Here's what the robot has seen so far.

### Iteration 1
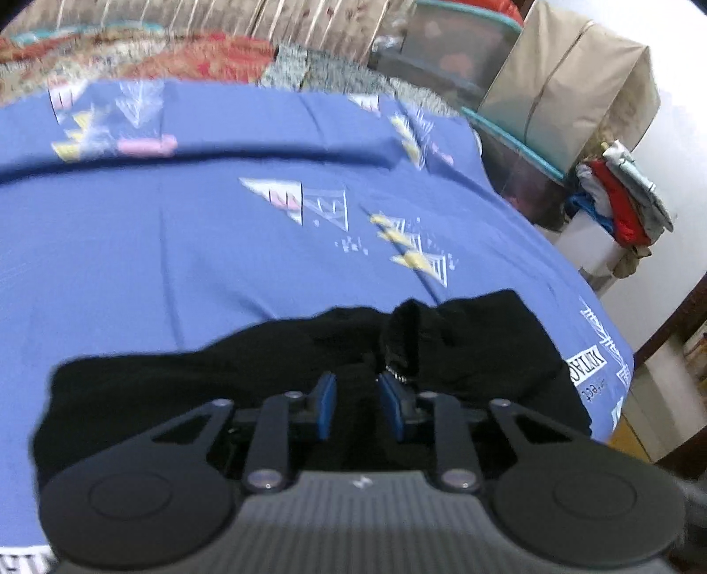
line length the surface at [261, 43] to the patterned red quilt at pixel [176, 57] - 0.320 m

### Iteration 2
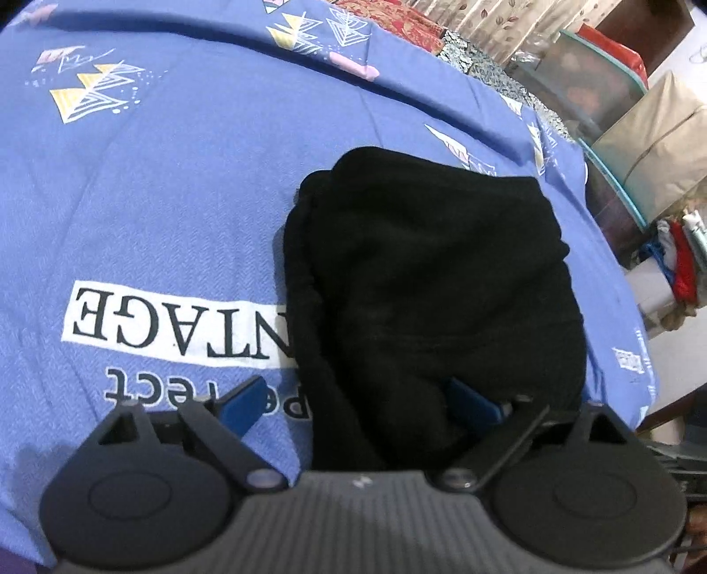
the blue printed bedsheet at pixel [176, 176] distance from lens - 0.176 m

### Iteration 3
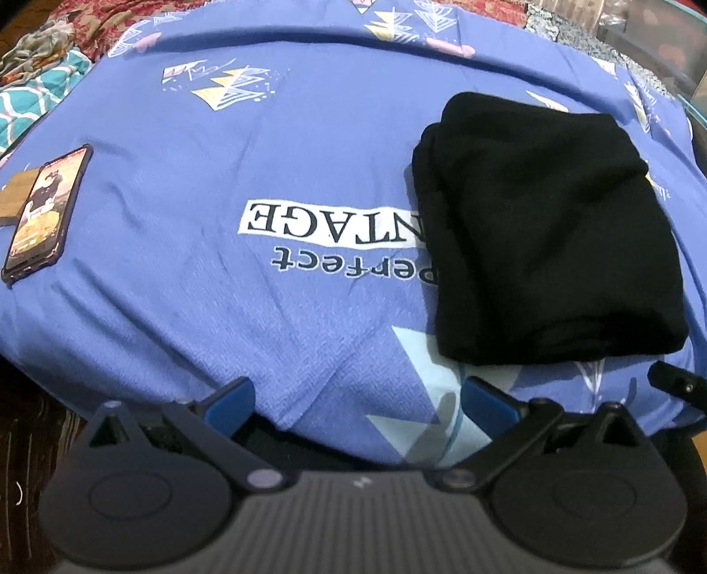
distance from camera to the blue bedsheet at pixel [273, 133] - 0.249 m
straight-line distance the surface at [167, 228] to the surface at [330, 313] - 0.119 m

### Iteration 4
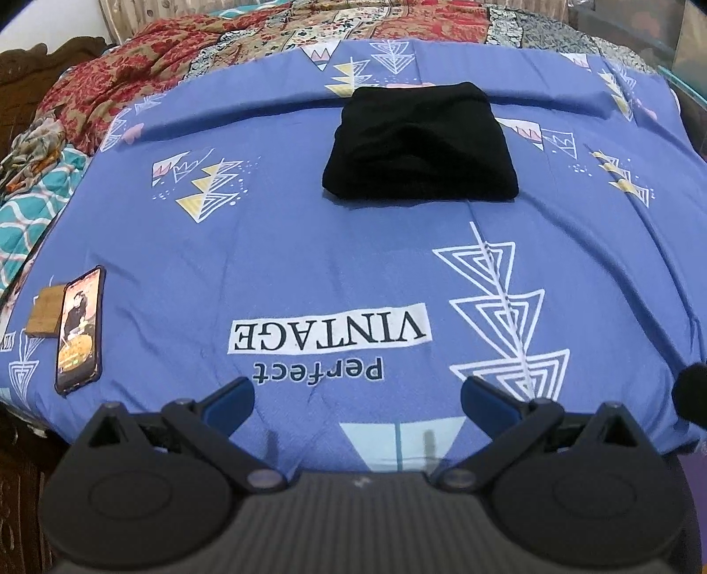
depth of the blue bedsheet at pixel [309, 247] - 0.306 m
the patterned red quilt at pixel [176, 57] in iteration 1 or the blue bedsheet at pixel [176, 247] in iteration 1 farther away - The patterned red quilt
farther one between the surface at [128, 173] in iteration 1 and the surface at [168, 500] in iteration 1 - The surface at [128, 173] in iteration 1
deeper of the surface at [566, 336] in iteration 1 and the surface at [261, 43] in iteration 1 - The surface at [261, 43] in iteration 1
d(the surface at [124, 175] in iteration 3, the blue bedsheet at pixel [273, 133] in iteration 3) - 0.134 m
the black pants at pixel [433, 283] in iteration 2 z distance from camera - 0.149 m
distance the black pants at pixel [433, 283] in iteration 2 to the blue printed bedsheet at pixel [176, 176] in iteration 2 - 0.170 m
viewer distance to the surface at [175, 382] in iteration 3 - 0.136 m
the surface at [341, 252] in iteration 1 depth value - 0.332 m
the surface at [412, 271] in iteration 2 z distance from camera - 0.144 m
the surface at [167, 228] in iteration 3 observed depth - 0.177 m
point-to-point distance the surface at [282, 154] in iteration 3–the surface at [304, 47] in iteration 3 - 0.323 m
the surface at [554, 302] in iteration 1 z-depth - 0.409 m
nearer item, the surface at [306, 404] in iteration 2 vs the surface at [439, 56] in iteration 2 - The surface at [306, 404] in iteration 2
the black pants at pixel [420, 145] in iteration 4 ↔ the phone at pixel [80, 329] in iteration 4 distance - 0.406 m
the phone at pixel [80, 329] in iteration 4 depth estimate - 0.259 m
